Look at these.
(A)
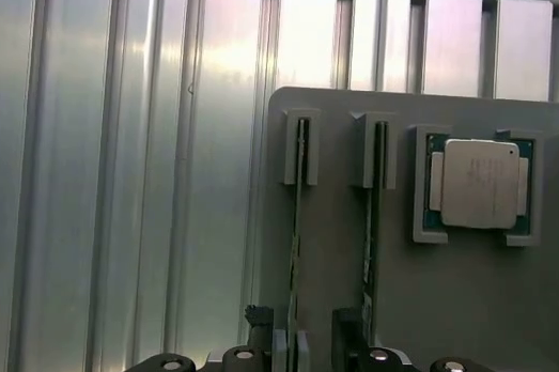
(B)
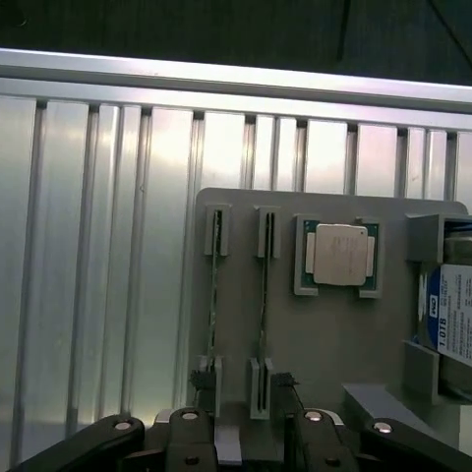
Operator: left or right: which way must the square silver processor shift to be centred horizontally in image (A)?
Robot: left
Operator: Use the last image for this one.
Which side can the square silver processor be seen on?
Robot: right
